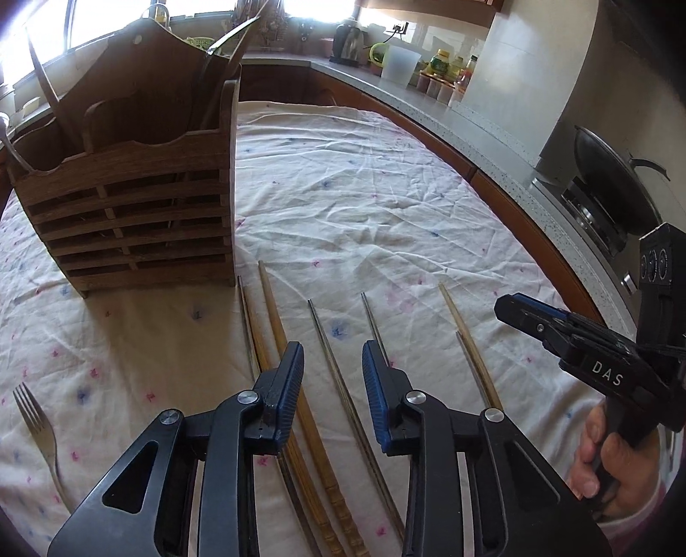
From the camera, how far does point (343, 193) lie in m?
0.287

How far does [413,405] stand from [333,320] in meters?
0.117

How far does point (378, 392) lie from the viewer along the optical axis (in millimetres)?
84

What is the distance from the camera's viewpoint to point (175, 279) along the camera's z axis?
16.6 centimetres

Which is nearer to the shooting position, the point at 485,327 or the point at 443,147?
the point at 485,327

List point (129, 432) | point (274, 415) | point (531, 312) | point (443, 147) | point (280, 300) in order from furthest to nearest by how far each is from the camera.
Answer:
point (443, 147)
point (280, 300)
point (531, 312)
point (129, 432)
point (274, 415)

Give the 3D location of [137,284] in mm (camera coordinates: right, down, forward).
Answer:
(-142, 2, 158)

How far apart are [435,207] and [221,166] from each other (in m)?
0.280

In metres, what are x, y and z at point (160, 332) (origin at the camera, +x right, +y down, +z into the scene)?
(-0.114, 0.034, 0.150)

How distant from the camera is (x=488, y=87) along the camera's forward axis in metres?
0.553

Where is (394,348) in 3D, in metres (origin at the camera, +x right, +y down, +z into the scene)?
(0.047, 0.049, 0.183)

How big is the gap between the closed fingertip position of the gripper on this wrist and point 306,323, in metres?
0.054

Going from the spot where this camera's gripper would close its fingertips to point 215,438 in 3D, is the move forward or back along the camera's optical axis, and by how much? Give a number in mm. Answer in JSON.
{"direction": "back", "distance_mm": 72}

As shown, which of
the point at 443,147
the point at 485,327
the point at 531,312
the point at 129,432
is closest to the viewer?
the point at 129,432

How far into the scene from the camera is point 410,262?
0.794 feet

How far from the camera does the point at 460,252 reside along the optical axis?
0.888ft

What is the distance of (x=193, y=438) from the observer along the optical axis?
63 millimetres

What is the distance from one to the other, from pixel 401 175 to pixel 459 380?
0.936ft

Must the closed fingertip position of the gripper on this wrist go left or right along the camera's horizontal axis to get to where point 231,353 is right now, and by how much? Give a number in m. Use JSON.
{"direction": "left", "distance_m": 0.062}

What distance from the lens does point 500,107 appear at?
551mm

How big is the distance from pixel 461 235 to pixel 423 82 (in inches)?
35.62

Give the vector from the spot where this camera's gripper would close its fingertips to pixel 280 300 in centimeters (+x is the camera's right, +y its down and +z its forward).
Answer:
(-3.5, -2.1, 5.7)

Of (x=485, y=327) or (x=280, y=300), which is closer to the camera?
(x=280, y=300)

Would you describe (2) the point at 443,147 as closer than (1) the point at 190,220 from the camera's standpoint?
No

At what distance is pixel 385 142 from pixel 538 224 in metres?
0.306

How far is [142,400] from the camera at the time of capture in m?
0.120

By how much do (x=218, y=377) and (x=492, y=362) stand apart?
21.4cm
